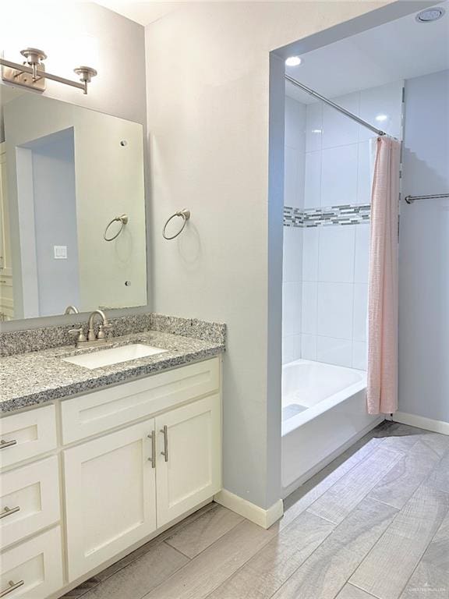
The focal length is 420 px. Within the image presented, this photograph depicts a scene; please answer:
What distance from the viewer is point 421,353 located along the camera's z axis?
308 centimetres

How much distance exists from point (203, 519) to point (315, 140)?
2.89 metres

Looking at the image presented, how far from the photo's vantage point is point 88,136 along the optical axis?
83.7 inches

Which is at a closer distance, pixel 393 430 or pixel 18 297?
pixel 18 297

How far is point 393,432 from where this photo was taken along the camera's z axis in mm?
3031

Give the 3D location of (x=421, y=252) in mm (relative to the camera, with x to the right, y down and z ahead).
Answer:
(1411, -338, 3027)

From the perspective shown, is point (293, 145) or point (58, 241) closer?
point (58, 241)

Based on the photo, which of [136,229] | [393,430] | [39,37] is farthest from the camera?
[393,430]

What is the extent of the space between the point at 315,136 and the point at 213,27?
1691 millimetres

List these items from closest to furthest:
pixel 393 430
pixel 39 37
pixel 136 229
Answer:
pixel 39 37
pixel 136 229
pixel 393 430

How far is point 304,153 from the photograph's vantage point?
3.53 meters

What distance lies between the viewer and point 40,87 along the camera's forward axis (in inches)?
75.5

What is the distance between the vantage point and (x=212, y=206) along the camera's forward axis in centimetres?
206

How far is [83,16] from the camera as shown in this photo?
205 centimetres

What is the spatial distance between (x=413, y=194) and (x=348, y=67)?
98 centimetres

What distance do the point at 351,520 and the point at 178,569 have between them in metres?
0.86

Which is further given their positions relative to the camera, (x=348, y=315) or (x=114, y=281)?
(x=348, y=315)

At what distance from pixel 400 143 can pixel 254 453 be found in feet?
7.93

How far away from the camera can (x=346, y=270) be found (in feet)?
11.2

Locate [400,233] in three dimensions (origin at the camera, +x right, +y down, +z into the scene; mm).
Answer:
(1302, -488, 3127)

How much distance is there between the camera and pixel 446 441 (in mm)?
2859

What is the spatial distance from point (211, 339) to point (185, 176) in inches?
33.4

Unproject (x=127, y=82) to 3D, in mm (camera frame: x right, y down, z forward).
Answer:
(-520, -1164, 2264)
